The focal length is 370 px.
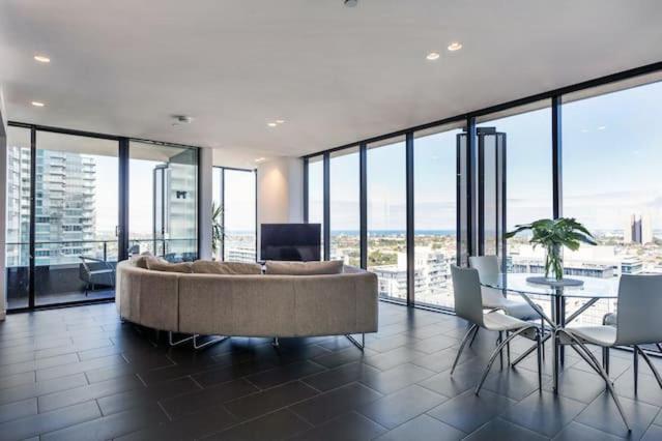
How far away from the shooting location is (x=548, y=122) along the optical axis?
4148 mm

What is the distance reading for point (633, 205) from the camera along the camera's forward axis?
3.62m

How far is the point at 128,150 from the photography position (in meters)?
6.09

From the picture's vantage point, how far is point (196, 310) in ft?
11.6

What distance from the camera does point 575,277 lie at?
321 cm

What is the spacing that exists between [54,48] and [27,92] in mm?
1409

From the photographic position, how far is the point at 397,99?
4293 mm

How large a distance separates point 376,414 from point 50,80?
13.8 feet

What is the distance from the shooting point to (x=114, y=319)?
15.4 ft

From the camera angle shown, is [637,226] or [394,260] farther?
[394,260]

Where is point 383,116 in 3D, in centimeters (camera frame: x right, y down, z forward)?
(71, -140, 496)

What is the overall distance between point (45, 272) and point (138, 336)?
2.68m

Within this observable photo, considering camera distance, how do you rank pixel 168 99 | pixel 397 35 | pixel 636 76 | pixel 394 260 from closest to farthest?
pixel 397 35 → pixel 636 76 → pixel 168 99 → pixel 394 260

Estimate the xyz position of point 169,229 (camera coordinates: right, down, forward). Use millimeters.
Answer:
(-2894, 158, 6621)

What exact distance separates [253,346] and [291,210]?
4.35 meters

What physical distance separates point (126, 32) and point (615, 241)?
4779 millimetres

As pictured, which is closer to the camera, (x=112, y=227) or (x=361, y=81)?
(x=361, y=81)

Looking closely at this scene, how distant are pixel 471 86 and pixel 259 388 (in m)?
3.50

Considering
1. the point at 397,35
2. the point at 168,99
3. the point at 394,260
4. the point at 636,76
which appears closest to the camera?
the point at 397,35

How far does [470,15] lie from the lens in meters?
2.55

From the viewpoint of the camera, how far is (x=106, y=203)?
590 cm

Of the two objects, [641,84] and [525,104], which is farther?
[525,104]

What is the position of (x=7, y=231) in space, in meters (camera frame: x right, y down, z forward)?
(-4.44, 0.15, 5.07)
